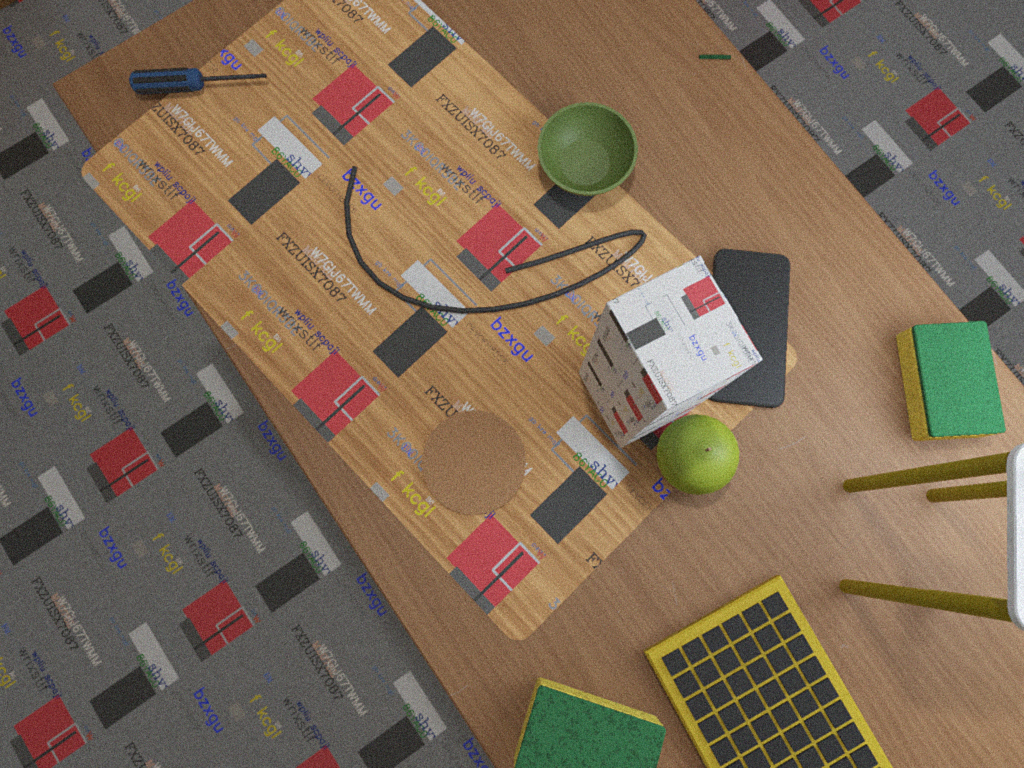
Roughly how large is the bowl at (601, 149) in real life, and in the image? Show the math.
Physical size ≈ 9.0 cm
Endpoints: (538, 149), (637, 149)
Size in pixels = 637 − 538 = 99 px
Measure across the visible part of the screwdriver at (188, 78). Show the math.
Physical size ≈ 12.6 cm
Endpoints: (129, 82), (266, 75)
Size in pixels = √((266 − 129)² + (82 − 75)²) = 137 px
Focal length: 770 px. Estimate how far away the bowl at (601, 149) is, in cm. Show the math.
Distance from the camera = focal length × physical size ÷ size in pixels = 770 × 9.0 ÷ 99 = 70.0 cm
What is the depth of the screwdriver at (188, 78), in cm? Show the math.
Distance from the camera = focal length × physical size ÷ size in pixels = 770 × 12.6 ÷ 137 = 70.8 cm
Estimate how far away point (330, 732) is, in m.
1.471
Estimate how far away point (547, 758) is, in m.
0.584
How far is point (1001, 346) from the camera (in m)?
1.615
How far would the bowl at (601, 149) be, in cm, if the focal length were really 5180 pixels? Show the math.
Distance from the camera = focal length × physical size ÷ size in pixels = 5180 × 9.0 ÷ 99 = 470.9 cm
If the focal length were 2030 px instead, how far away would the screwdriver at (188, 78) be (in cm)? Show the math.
Distance from the camera = focal length × physical size ÷ size in pixels = 2030 × 12.6 ÷ 137 = 186.7 cm
